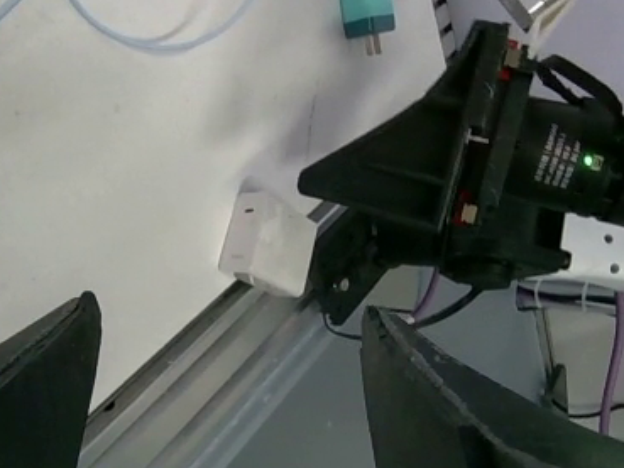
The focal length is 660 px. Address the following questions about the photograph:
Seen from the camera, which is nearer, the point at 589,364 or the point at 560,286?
the point at 560,286

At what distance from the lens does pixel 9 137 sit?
310 mm

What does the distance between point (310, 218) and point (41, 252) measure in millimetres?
227

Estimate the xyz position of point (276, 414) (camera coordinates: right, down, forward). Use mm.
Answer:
(-26, 131, 477)

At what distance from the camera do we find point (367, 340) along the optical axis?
5.67 inches

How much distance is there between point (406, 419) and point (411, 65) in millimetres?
559

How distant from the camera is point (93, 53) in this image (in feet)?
1.141

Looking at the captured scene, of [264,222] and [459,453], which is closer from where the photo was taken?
[459,453]

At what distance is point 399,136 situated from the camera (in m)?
0.335

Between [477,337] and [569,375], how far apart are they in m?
0.355

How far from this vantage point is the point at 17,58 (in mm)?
313

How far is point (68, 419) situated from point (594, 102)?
0.313 meters

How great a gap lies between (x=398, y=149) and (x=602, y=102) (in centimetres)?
10.9

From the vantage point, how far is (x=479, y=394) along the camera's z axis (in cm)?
9.5

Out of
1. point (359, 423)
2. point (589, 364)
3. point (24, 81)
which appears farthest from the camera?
point (589, 364)

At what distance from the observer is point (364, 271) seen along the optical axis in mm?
546

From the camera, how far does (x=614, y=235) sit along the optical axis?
46.4cm

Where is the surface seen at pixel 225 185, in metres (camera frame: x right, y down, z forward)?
(-0.057, -0.032, 0.433)

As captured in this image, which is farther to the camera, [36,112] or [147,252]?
[147,252]

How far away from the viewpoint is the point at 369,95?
1.869 ft

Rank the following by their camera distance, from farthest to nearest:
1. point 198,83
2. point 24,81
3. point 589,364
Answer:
point 589,364 → point 198,83 → point 24,81

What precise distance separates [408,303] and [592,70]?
0.313 m

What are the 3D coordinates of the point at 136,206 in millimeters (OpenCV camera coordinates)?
(-101, -16, 374)
